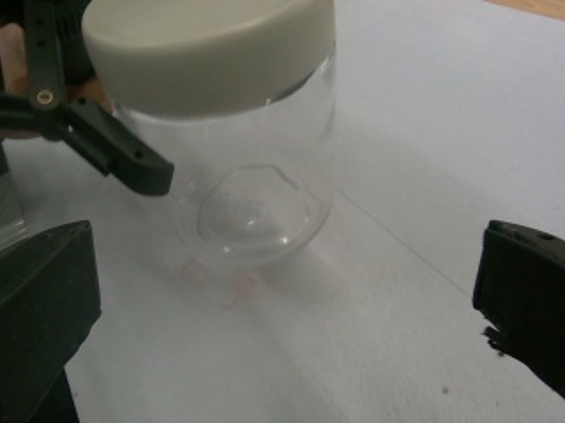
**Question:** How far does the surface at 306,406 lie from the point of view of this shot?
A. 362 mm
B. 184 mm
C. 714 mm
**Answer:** B. 184 mm

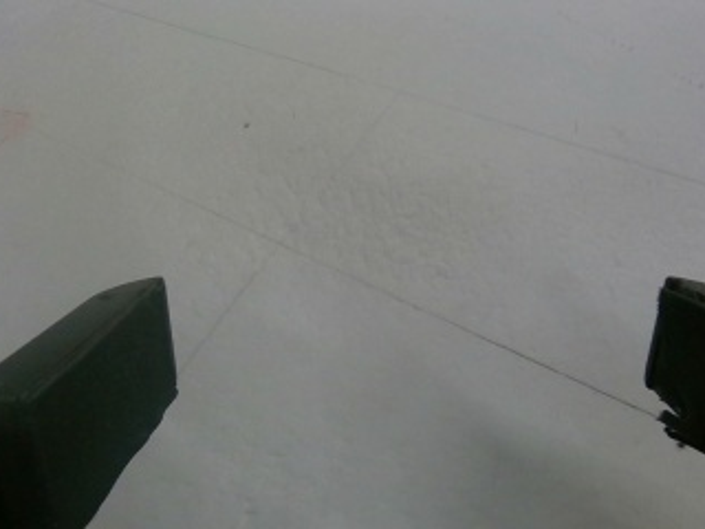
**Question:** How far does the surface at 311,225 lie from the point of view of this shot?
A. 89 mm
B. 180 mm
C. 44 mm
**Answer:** B. 180 mm

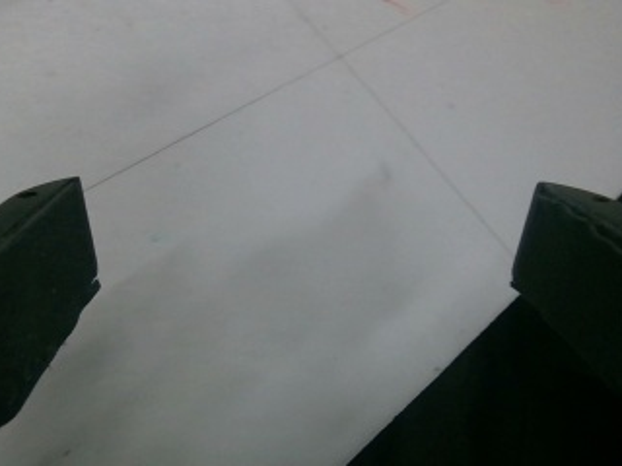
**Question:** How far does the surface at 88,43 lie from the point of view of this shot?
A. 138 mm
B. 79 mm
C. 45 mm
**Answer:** A. 138 mm

